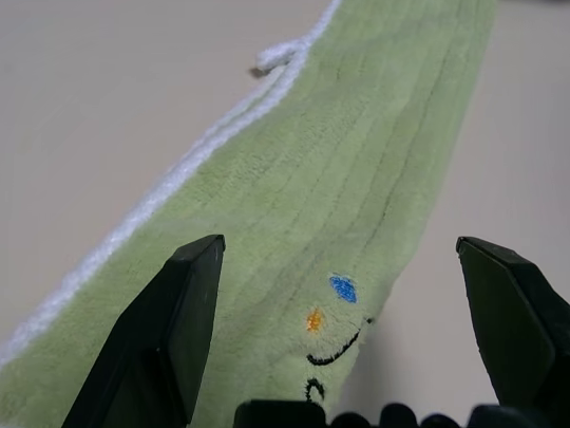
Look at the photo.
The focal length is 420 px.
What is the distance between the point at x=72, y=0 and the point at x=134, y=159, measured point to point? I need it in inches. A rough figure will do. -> 6
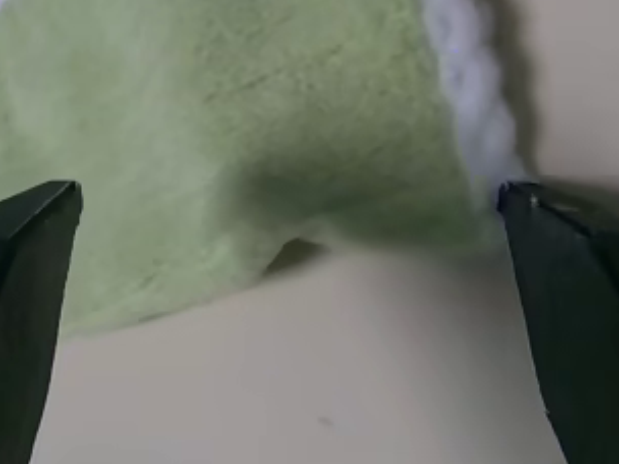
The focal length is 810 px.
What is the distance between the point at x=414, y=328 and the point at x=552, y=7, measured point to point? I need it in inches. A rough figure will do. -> 2
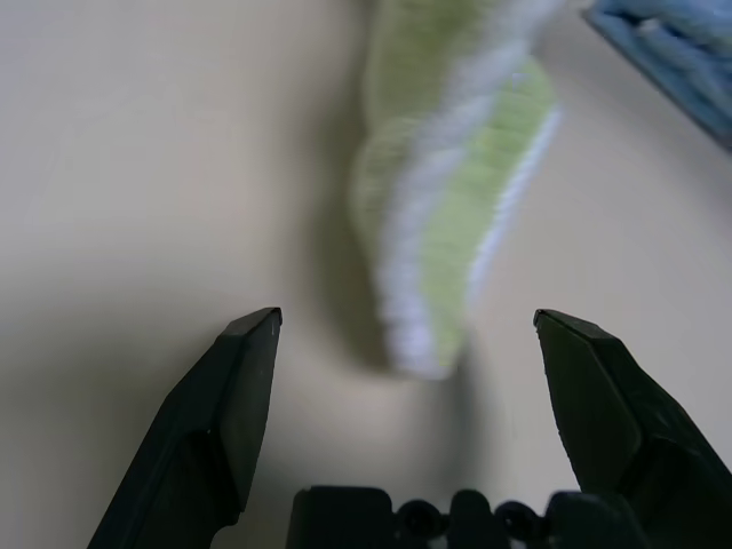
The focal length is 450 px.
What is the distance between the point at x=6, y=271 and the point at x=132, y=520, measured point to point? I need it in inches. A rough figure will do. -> 4
